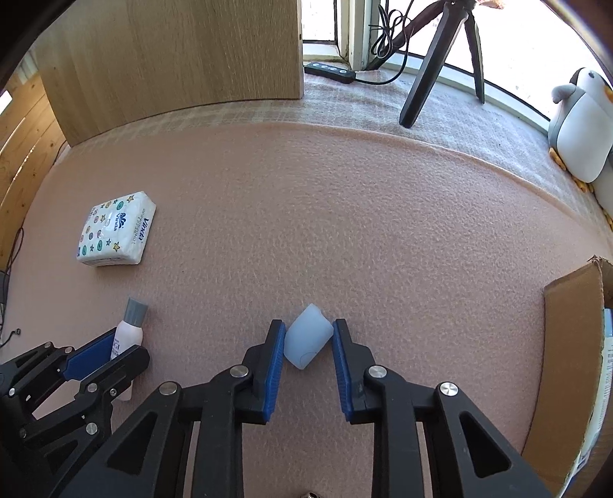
> To place a cup beside the pale blue-white translucent rounded block located at x=307, y=340 on the side away from the tissue pack, should it go left or right of the pale blue-white translucent rounded block located at x=307, y=340 in the image?
right
> In a mirror-image copy of the picture, is the lotion bottle located at x=128, y=333 farther left than the pale blue-white translucent rounded block located at x=307, y=340?
no
> For someone facing the lens head-on, which arm, right or left, could reach the lotion bottle located at x=128, y=333 without crossing their body?
right
> If this photo were placed immediately to the right of another photo, would the tissue pack be closer to the join than to this photo's outer edge?
yes
